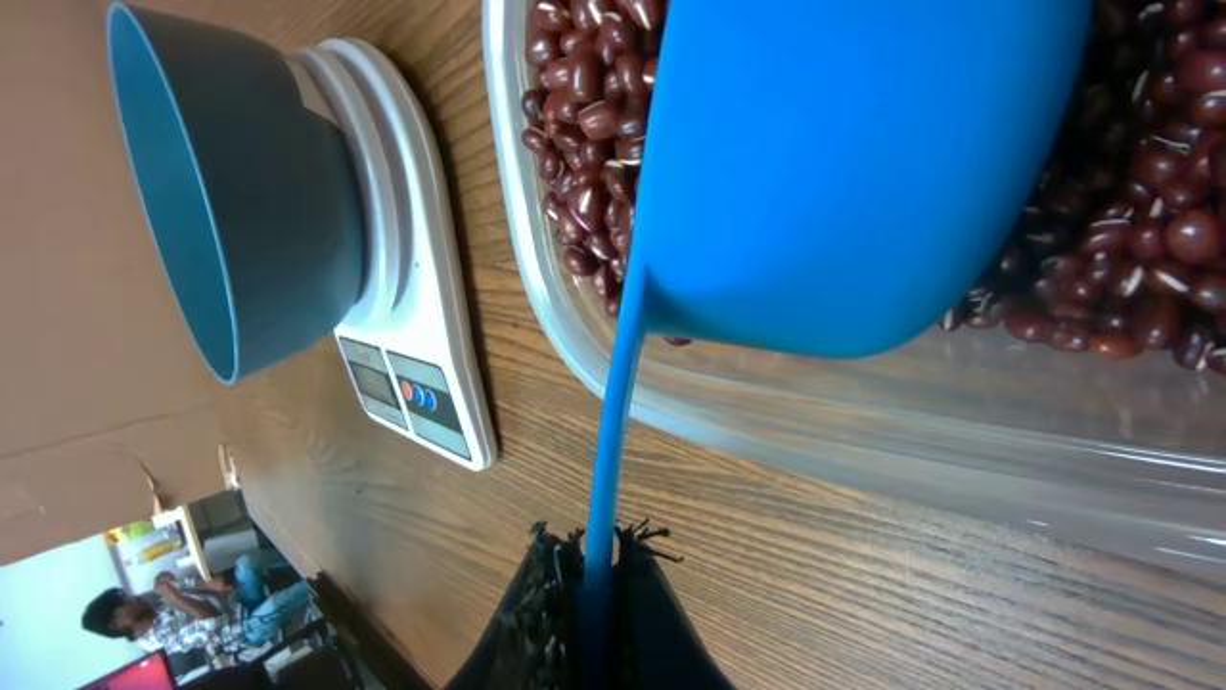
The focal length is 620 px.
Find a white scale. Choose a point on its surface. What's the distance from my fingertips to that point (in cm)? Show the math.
Where the fingertips would meet: pixel (606, 571), depth ≈ 9.5 cm
White scale: pixel (403, 332), depth ≈ 32.5 cm
Ahead = object depth - fingertip depth = 32.5 - 9.5 = 23.0 cm
Right of the fingertips ≈ -10.7 cm
Down from the fingertips ≈ -4.0 cm
Total distance = √(ahead² + right² + down²) = √(23.0² + (-10.7)² + (-4.0)²) = 25.7 cm
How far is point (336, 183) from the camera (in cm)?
25.9
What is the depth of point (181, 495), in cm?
98.4
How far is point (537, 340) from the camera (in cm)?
27.7
